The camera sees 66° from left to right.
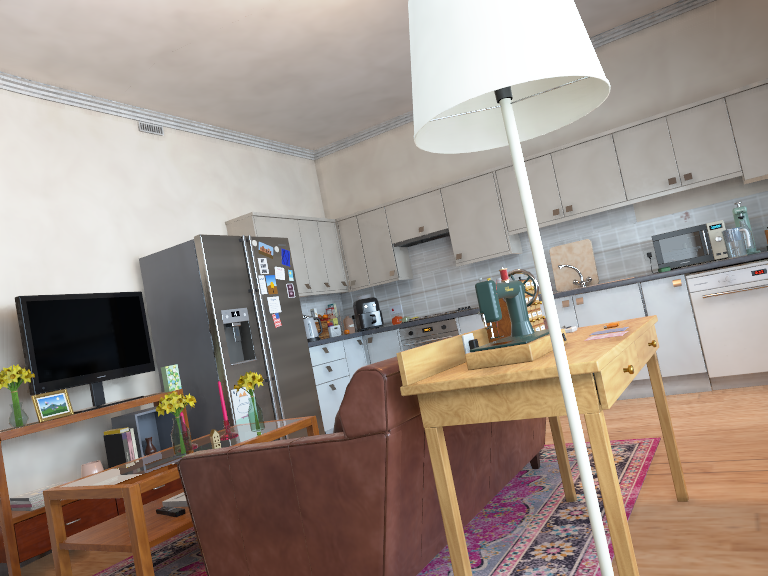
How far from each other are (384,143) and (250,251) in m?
2.347

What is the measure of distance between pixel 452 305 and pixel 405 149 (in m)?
1.674

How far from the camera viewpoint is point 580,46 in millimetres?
1018

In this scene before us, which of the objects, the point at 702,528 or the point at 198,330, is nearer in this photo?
the point at 702,528

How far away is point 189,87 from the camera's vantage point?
4.456 meters

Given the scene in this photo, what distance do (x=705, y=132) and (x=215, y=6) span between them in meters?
3.560

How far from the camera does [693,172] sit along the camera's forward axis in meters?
4.448

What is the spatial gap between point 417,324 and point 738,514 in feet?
11.067

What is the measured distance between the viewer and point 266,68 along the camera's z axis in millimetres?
4398

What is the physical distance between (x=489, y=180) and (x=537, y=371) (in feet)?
13.225

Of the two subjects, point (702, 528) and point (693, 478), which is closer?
point (702, 528)

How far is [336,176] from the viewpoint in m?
6.496

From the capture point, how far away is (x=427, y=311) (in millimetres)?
5993

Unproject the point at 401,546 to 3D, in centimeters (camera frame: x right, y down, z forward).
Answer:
(5.4, 79.4, 180.5)

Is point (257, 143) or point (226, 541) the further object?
point (257, 143)

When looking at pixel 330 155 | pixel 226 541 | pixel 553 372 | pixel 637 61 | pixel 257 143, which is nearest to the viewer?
pixel 553 372

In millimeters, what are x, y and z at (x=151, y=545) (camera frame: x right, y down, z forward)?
(-933, 1033, 2358)

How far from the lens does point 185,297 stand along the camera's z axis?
4.162 meters

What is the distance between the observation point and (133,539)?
2.316 meters

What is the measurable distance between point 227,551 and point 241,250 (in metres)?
2.662

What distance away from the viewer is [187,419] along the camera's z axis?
3991 millimetres

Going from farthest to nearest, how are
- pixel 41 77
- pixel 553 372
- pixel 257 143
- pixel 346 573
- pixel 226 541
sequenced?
pixel 257 143 → pixel 41 77 → pixel 226 541 → pixel 346 573 → pixel 553 372

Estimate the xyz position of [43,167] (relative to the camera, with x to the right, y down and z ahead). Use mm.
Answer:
(-2282, -807, 3939)
